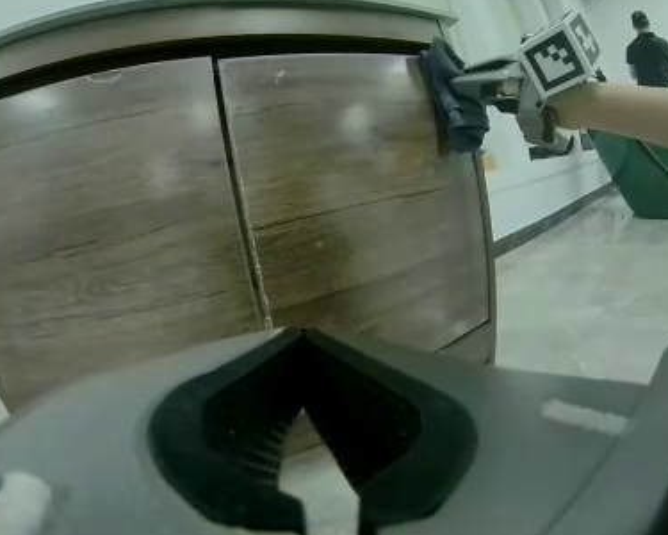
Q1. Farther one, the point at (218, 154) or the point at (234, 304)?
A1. The point at (234, 304)

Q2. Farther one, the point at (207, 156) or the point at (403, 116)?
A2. The point at (403, 116)

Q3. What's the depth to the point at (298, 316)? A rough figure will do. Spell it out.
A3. Thirty-two centimetres

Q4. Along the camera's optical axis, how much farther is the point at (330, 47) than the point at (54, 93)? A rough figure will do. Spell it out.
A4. Eleven centimetres

